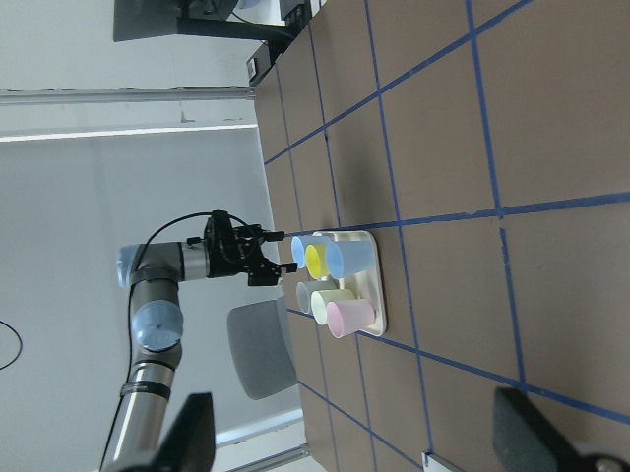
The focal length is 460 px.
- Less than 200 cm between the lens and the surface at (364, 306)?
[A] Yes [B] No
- [A]
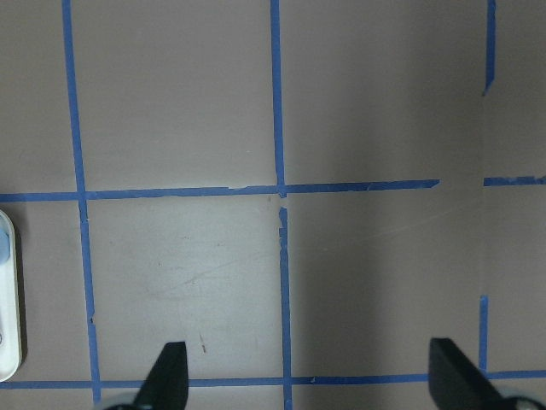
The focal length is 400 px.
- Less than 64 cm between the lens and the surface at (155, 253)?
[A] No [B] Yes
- [B]
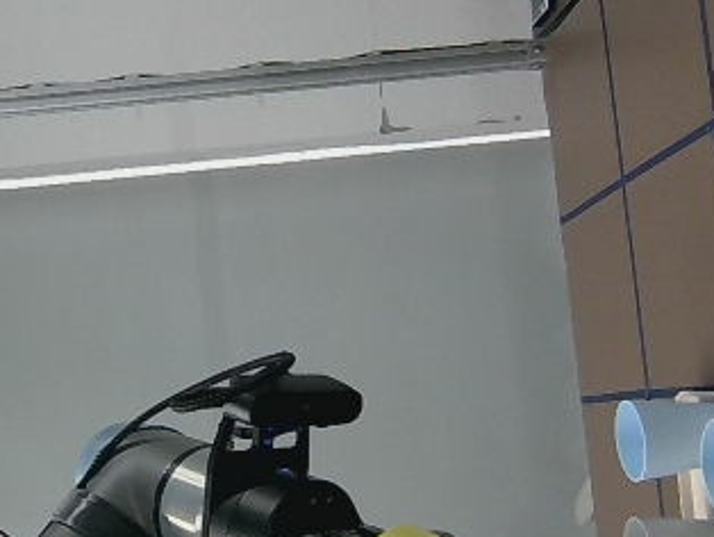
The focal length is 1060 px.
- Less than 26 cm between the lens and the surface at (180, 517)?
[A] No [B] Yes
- [A]
